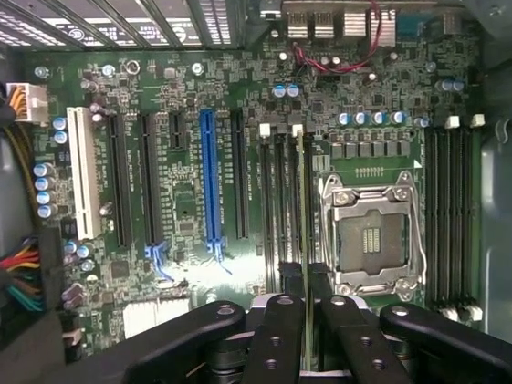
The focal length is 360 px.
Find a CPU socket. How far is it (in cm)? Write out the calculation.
Position in the image: (374, 255)
Opposite edges: (371, 187), (375, 295)
Apparent size = √((375 - 371)² + (295 - 187)²) = 108 px
Real size ≈ 8.3 cm
Depth = focal length × real size / apparent size = 360 × 8.3 / 108 = 27.7 cm
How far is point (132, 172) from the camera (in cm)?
24.8
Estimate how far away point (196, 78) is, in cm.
24.9
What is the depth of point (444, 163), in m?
0.274
